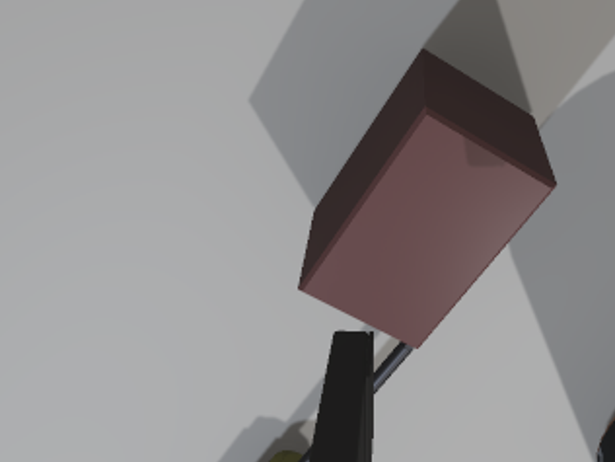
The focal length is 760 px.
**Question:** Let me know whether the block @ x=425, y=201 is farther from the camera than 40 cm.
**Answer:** No

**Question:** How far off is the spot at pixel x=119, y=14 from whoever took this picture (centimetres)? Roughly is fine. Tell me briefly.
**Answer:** 18 cm from the camera.

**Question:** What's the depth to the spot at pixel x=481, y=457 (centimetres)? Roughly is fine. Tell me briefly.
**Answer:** Its depth is about 25 cm.

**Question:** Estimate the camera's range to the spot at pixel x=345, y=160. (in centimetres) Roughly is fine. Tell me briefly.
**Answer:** Close to 20 cm.

